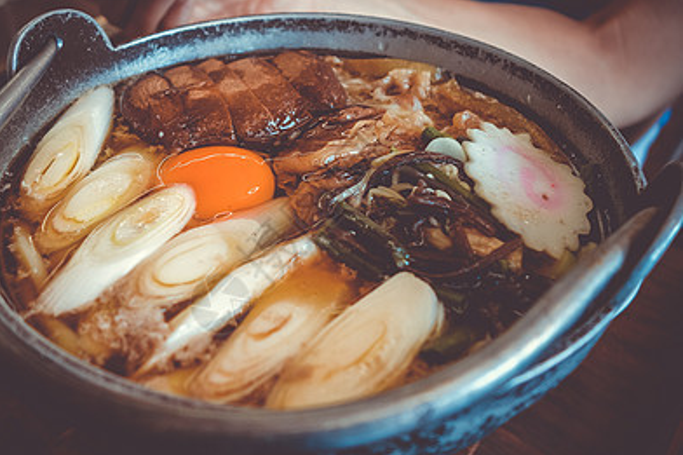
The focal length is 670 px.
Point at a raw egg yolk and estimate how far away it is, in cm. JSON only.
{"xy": [220, 178], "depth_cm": 27.4}
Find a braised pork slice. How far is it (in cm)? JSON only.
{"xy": [241, 105], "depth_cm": 29.0}
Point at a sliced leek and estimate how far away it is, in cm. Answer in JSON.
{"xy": [227, 302], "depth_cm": 22.2}
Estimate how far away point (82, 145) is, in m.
0.267
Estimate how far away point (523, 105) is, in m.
0.284
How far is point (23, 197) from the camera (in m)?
0.249
